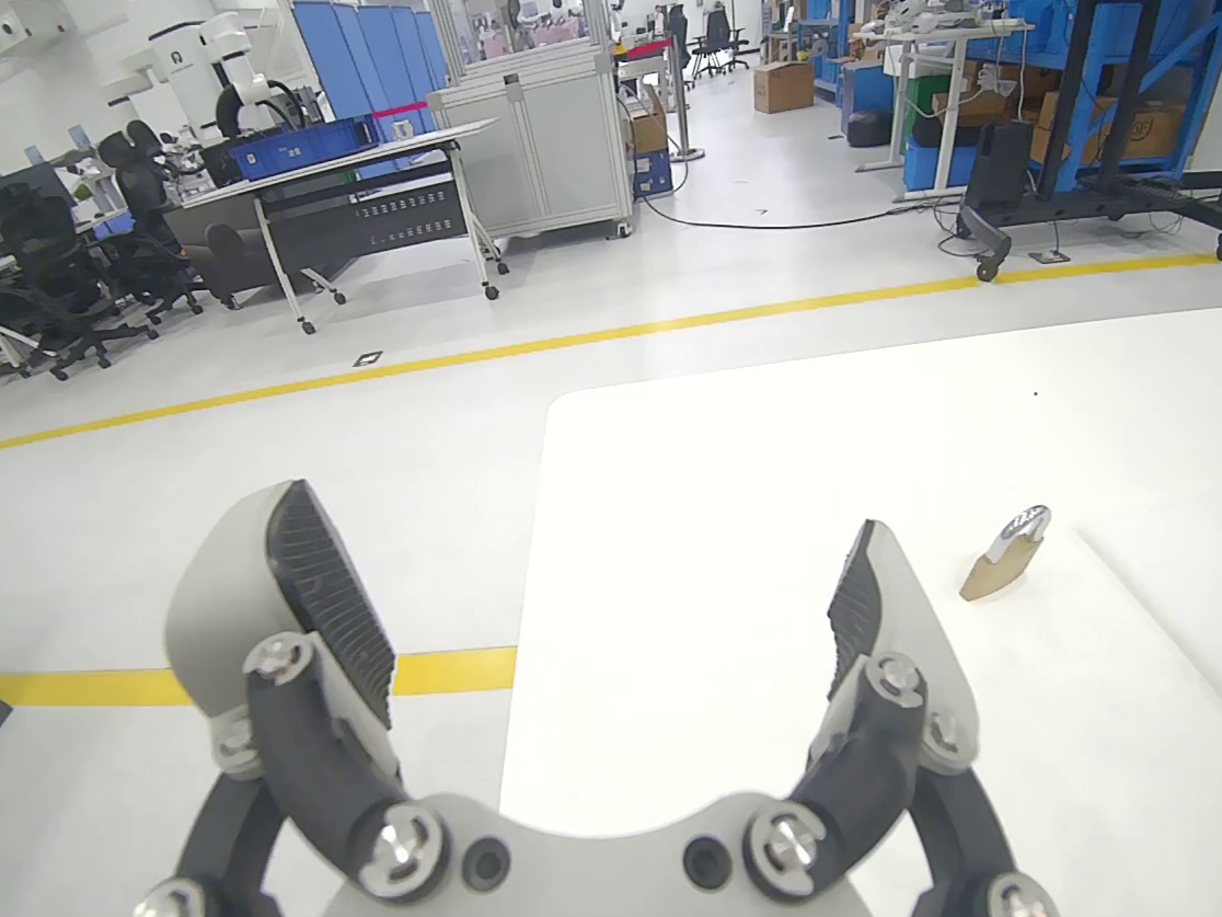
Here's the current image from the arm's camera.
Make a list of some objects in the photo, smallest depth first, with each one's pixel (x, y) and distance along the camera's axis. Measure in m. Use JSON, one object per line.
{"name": "blue plastic bin", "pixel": [276, 153], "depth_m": 2.215}
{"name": "white desk", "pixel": [446, 140], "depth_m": 2.272}
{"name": "white desk", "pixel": [909, 54], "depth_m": 2.566}
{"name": "blue plastic bin", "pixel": [920, 163], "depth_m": 2.673}
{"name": "black office chair", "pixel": [147, 263], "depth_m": 3.223}
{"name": "blue plastic bin", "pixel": [652, 175], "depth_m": 3.450}
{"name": "cardboard box", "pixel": [780, 87], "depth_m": 4.740}

